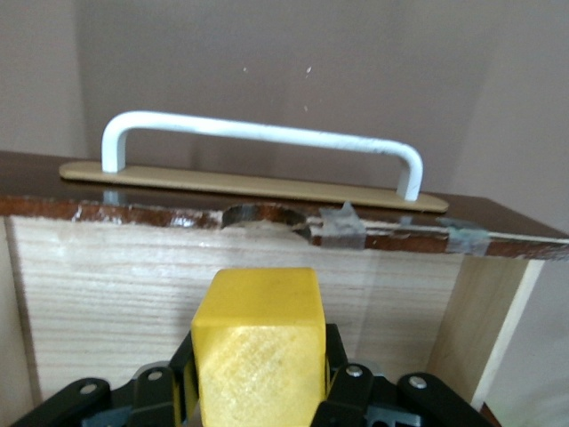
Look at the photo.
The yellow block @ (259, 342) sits 0.125 metres from the camera.
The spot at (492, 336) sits 0.217 metres from the camera.
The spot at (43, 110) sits 0.289 metres from the camera.
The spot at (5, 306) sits 0.209 metres from the camera.
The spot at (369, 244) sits 0.155 metres from the camera.
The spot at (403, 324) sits 0.256 metres from the camera.
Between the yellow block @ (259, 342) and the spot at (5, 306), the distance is 0.183 metres.
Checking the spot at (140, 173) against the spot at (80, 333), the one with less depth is the spot at (140, 173).
